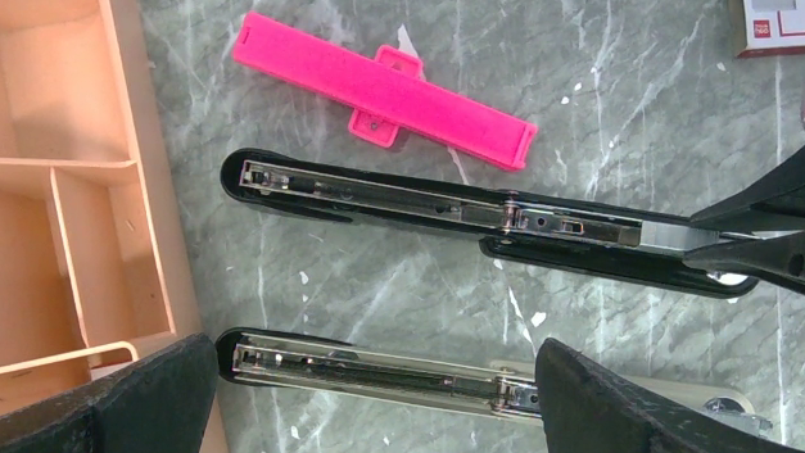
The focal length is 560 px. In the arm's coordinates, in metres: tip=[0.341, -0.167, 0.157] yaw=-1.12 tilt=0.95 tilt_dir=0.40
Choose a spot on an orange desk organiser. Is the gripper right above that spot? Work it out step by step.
Orange desk organiser: at (28, 194)
Going straight down, the gripper lands at: (369, 328)
Error right in the picture ~ -0.159 m
Error up in the picture ~ 0.062 m
Picture right, in the arm's axes = (cos(yaw), sin(yaw)) = (cos(-1.12), sin(-1.12)) = (0.436, -0.900)
Picture up, in the arm's axes = (-sin(yaw), cos(yaw)) = (0.900, 0.436)
Move = error right * picture right + error up * picture up = -0.159 * (0.436, -0.900) + 0.062 * (0.900, 0.436) = (-0.014, 0.170) m
Goal = tip + move = (0.341, -0.167) + (-0.014, 0.170) = (0.327, 0.003) m
Length of the move = sqrt((-0.014)**2 + 0.170**2) = 0.171 m
Lined up (within 0.02 m)? 0.171 >= 0.02, so no
